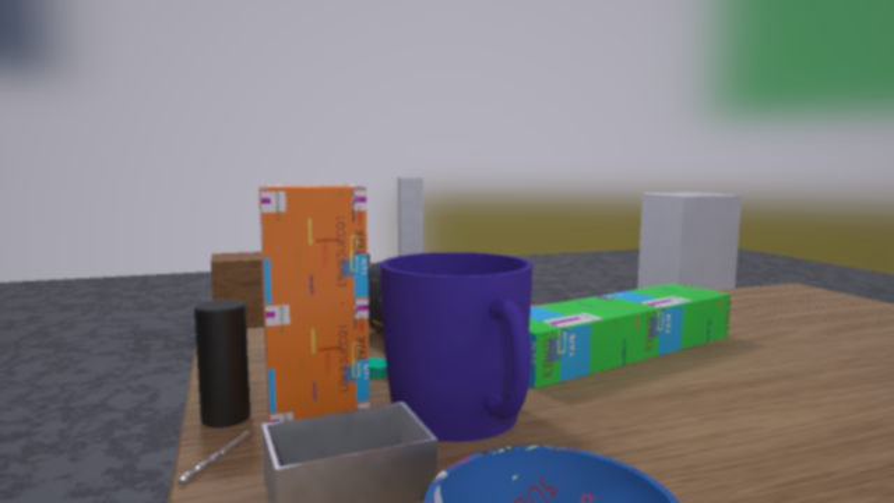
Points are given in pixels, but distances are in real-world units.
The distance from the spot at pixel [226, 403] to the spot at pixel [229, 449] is 3.7 centimetres.
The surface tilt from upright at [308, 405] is 0 degrees.
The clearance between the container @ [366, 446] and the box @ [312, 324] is 2.9 centimetres.
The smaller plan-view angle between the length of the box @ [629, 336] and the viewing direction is 56 degrees.
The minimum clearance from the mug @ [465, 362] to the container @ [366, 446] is 1.7 centimetres.
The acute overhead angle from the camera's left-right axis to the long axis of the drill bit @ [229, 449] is 74 degrees.
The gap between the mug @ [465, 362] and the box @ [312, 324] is 1.1 centimetres.
